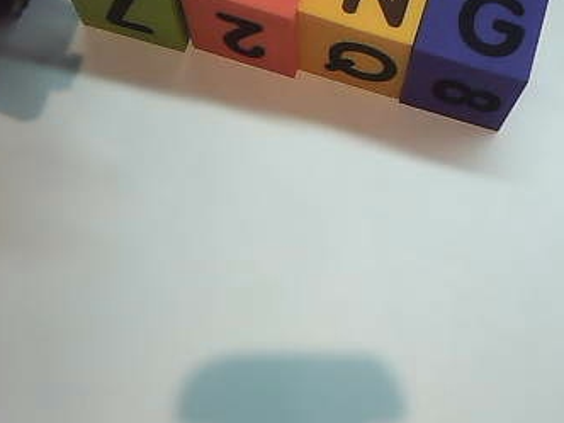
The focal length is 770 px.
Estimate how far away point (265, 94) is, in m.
0.370
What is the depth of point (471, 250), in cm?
36.0
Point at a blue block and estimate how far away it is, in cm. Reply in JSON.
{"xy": [476, 39], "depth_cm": 33.1}
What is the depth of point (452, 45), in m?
0.329
